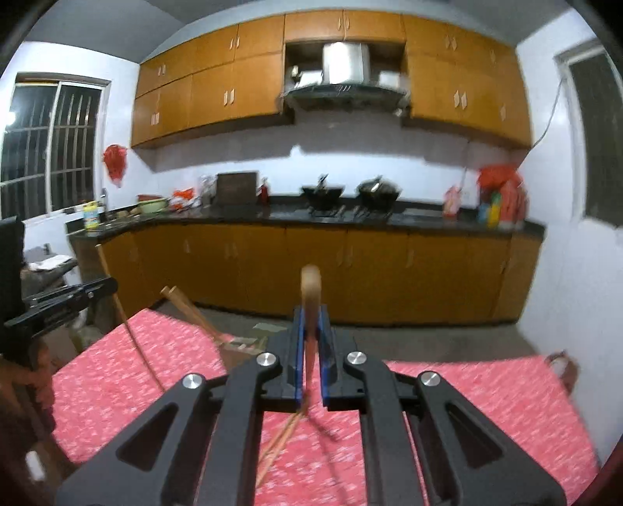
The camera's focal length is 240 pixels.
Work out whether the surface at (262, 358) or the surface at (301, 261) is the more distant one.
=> The farther one is the surface at (301, 261).
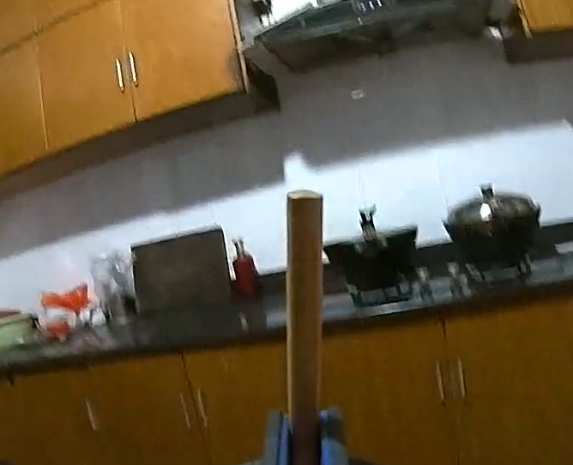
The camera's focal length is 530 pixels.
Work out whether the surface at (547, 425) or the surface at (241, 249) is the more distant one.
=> The farther one is the surface at (241, 249).
